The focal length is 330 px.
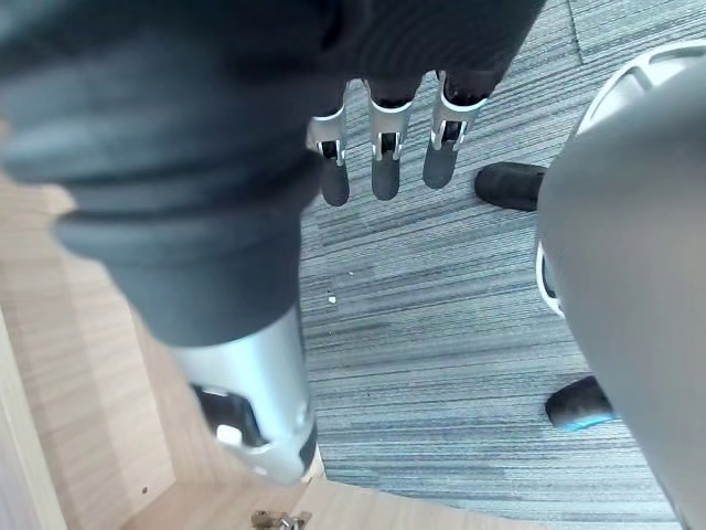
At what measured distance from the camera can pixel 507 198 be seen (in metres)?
0.510

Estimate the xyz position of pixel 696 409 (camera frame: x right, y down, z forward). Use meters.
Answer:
(0.118, 0.043, 0.108)

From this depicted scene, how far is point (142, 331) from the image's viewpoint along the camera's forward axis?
74.3 centimetres

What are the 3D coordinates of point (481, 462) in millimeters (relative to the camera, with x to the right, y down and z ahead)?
(253, 334, 605)

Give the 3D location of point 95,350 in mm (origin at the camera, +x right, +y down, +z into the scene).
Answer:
(-493, 144, 666)

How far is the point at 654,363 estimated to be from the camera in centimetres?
11.6

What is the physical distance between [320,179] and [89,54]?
3.2 cm

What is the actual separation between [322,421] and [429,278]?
1.244 ft

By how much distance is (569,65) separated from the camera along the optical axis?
483 mm

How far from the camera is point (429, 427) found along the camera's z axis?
630 mm

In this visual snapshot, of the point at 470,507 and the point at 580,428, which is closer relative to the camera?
the point at 580,428

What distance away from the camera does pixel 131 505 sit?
67.4cm

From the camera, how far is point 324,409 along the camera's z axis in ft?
2.302

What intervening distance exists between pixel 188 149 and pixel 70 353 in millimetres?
780

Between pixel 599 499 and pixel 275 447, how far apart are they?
0.736m

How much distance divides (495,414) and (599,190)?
55.8cm

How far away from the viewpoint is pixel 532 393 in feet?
1.843

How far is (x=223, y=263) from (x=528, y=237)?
583 mm

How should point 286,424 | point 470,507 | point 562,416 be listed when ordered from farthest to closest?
point 470,507
point 562,416
point 286,424

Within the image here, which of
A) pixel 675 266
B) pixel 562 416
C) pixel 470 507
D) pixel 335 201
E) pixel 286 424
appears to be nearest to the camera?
pixel 286 424

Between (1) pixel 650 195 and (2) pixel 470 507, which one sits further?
(2) pixel 470 507

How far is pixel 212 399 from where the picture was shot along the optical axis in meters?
0.055

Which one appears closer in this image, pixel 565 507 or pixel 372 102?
pixel 372 102
